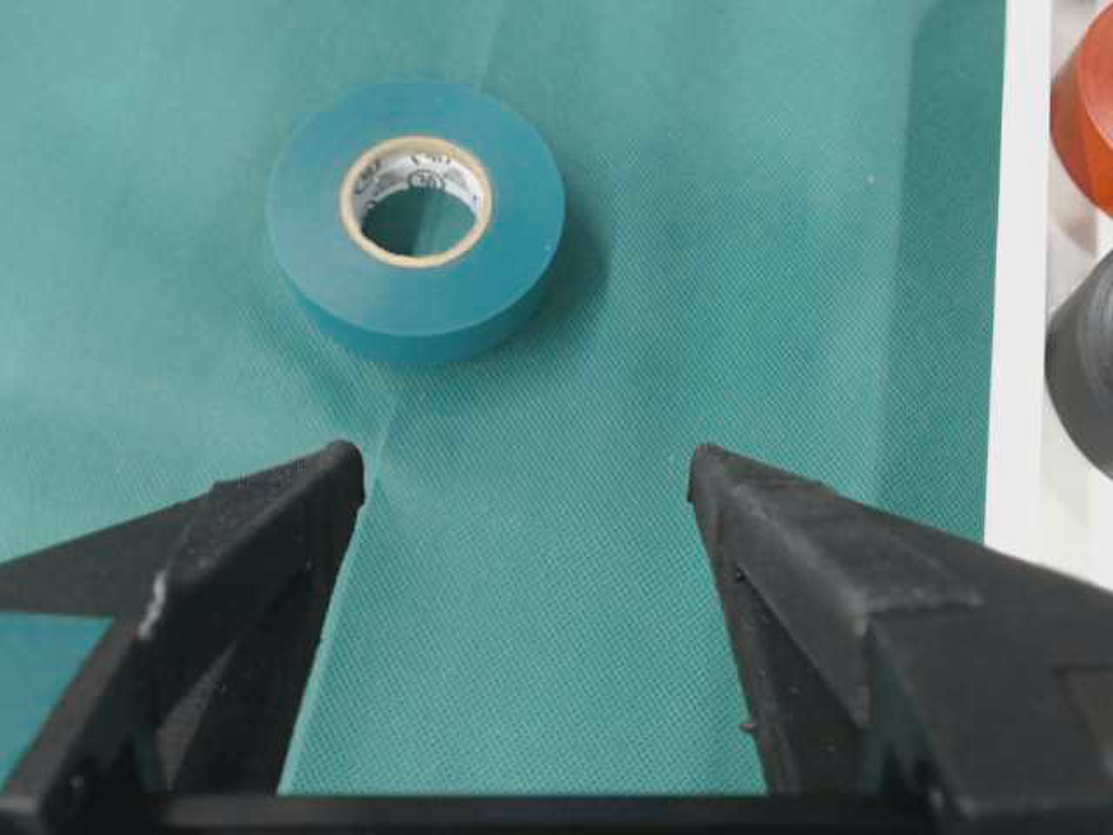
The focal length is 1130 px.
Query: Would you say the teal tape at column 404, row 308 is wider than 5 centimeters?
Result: Yes
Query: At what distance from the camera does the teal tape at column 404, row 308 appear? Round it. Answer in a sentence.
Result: Looking through the camera, the teal tape at column 404, row 308 is about 26 centimeters away.
